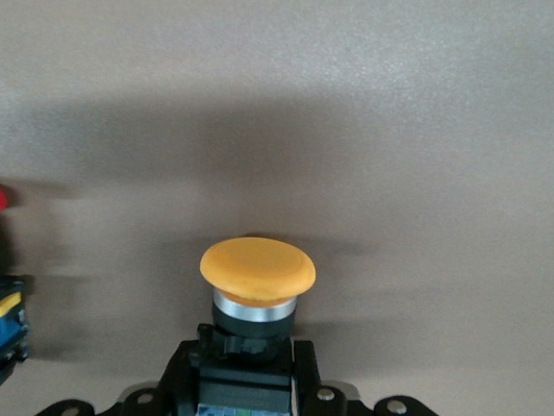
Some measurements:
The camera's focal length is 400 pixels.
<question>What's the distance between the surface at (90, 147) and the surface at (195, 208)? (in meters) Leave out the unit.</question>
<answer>0.044</answer>
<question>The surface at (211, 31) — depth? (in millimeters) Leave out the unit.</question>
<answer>136</answer>
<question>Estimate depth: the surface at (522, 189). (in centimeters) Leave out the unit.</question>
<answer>14.8</answer>
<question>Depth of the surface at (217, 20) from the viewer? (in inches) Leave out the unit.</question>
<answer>5.3</answer>
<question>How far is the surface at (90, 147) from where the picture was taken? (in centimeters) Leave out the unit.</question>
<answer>14.6</answer>
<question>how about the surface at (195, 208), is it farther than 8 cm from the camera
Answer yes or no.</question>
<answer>Yes.</answer>
